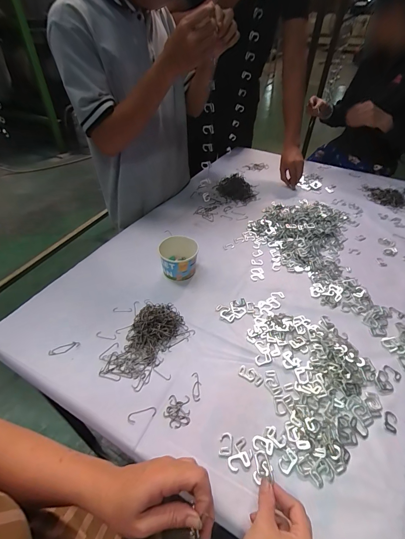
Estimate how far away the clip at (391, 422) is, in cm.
43.9
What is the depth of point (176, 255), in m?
0.632
